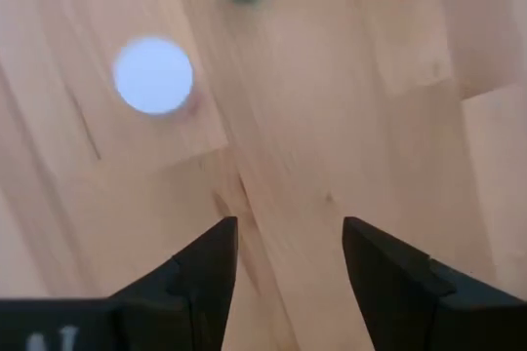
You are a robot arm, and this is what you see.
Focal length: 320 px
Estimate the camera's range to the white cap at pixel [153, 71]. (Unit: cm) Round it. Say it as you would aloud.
Ten centimetres
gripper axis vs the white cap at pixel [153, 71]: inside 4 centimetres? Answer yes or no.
No
